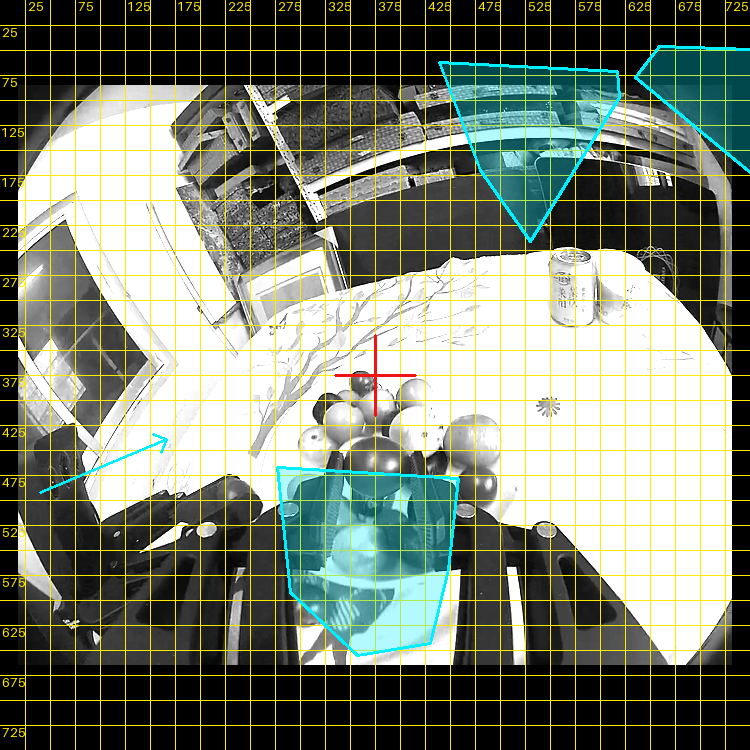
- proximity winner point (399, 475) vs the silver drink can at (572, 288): point (399, 475)
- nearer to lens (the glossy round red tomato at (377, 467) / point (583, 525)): the glossy round red tomato at (377, 467)
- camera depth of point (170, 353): 104.8 centimeters
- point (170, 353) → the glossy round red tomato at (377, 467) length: 138.0 centimeters
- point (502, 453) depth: 19.9 centimeters
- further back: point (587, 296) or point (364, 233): point (364, 233)
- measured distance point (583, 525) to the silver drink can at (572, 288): 25.3 centimeters
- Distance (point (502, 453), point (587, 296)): 22.5 centimeters
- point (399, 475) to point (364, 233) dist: 112.1 centimeters
